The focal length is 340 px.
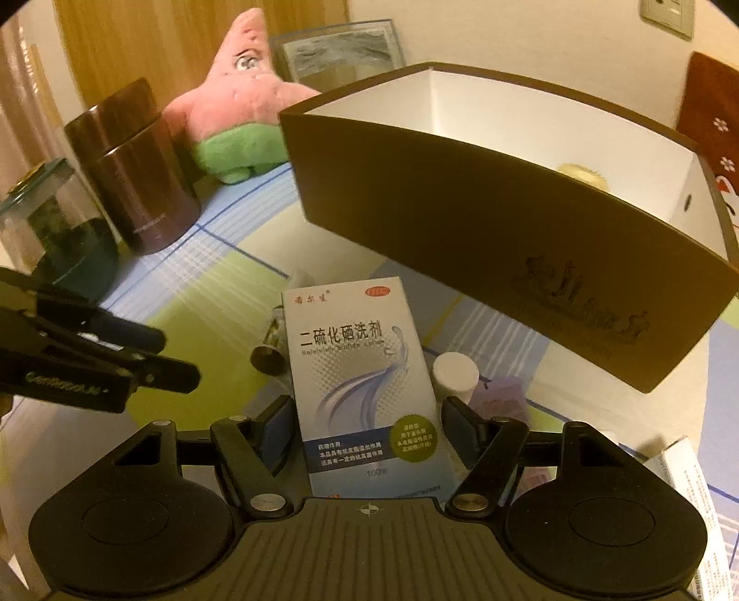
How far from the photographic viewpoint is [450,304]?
0.250m

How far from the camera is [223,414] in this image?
21.3cm

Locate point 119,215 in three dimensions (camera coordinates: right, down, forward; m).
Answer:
(-0.278, -0.117, 0.298)

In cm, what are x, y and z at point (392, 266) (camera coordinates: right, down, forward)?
(1.9, -4.3, 28.1)

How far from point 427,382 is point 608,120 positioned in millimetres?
349

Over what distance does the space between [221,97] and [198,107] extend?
0.111 feet

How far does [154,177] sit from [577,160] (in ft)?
1.541

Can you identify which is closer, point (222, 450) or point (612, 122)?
point (222, 450)

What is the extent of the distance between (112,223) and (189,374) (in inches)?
11.33

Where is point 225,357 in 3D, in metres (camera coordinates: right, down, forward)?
(-0.108, 0.028, 0.244)

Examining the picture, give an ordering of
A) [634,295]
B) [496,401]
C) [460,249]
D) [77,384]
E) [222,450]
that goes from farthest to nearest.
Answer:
[460,249], [496,401], [634,295], [77,384], [222,450]

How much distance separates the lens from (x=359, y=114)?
12.35 inches

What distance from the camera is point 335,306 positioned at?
0.153 m

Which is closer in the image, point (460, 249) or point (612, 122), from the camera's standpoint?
point (460, 249)

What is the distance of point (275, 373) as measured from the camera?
0.227 metres

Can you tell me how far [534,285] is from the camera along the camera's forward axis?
0.655ft

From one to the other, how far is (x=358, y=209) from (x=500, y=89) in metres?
0.247

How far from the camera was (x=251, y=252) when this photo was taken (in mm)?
317

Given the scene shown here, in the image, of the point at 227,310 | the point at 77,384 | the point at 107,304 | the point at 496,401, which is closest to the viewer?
the point at 77,384

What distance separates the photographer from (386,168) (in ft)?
0.707

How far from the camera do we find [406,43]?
472mm

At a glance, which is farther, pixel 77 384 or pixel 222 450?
pixel 77 384

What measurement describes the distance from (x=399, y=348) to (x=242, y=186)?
1.198ft
